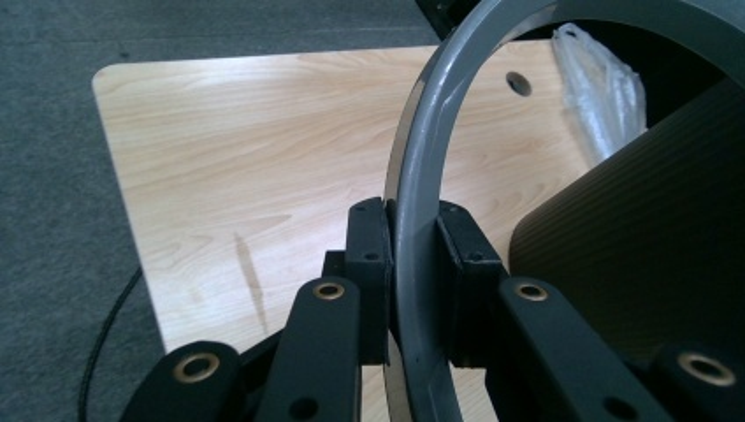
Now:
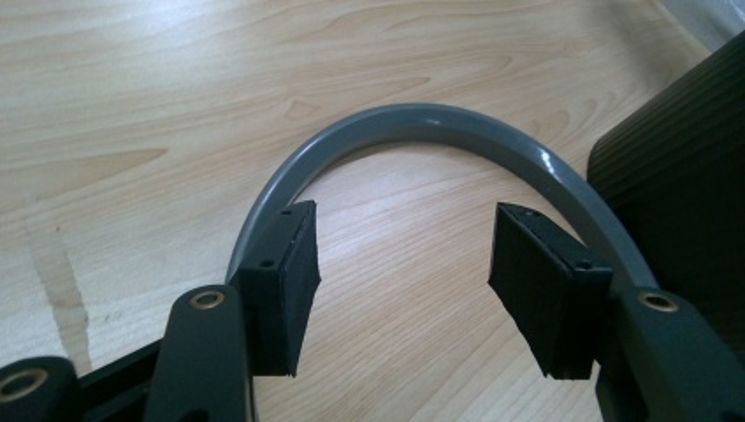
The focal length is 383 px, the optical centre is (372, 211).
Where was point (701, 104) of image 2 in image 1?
[578, 207]
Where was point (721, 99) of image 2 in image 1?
[584, 206]
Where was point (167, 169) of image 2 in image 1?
[291, 226]
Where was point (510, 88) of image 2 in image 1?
[482, 177]
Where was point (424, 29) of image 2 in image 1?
hidden
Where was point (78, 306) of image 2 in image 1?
[258, 288]
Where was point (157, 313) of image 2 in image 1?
[288, 294]
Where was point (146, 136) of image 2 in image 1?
[282, 208]
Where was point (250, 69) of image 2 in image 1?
[330, 170]
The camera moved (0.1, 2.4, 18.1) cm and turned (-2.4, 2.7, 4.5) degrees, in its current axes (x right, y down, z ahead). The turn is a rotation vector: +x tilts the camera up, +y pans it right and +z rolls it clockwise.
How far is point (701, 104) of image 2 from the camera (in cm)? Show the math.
In image 1: (578, 207)
Lens distortion: small
With the camera's turn undone = (578, 207) rotated by (2.4, -2.7, -4.5) degrees = (554, 176)
Parallax in x = 554 - 701 = -147 px
Pixels from centre = 554 - 372 = 182 px
Depth = (focal length * move right - pixels from centre * move ahead) / parallax = (383 * 0.1 - 182 * 18.1) / (-147) = (38.3 - 3294.2) / (-147) = -3255.9 / (-147) = 22.1 cm
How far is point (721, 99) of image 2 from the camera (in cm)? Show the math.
In image 1: (584, 206)
Lens distortion: small
With the camera's turn undone = (584, 206) rotated by (2.4, -2.7, -4.5) degrees = (560, 175)
Parallax in x = 560 - 721 = -161 px
Pixels from centre = 560 - 372 = 188 px
Depth = (focal length * move right - pixels from centre * move ahead) / parallax = (383 * 0.1 - 188 * 18.1) / (-161) = (38.3 - 3402.8) / (-161) = -3364.5 / (-161) = 20.9 cm
